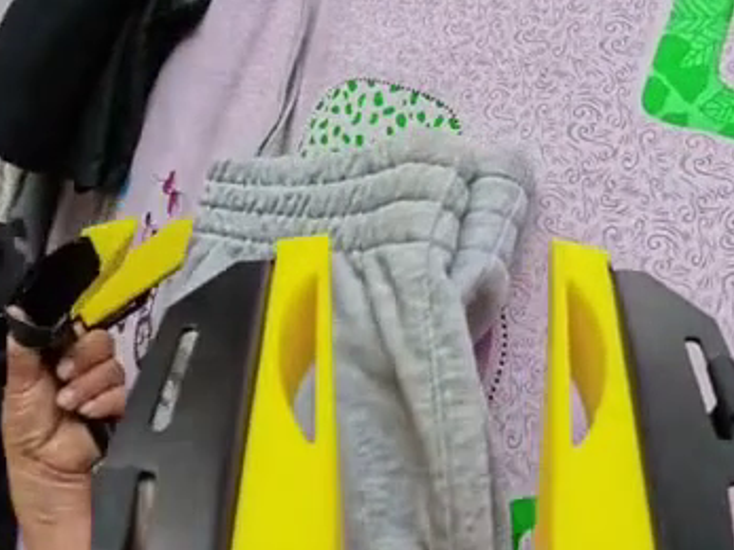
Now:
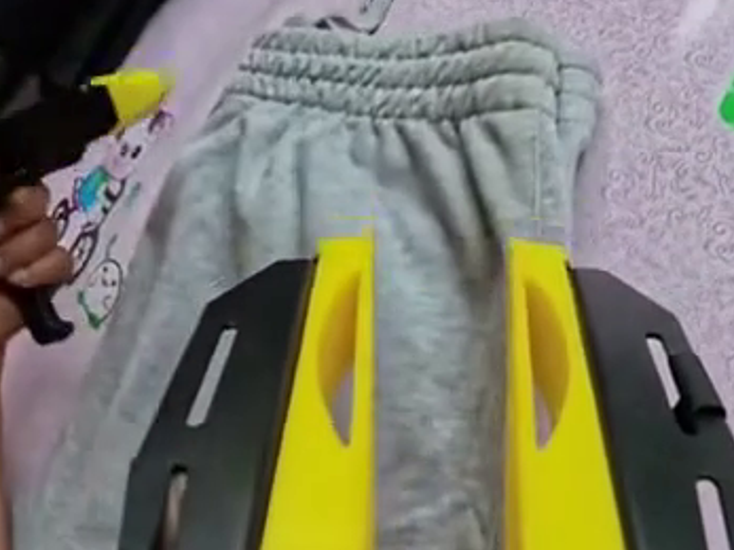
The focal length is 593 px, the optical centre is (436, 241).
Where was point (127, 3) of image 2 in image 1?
[124, 91]
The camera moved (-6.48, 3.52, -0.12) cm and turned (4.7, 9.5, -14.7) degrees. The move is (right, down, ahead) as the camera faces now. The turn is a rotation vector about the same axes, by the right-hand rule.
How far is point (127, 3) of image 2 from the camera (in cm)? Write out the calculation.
Same point in image 1: (124, 91)
Lens distortion: too large to triangulate
Estimated depth ≈ 52.6 cm
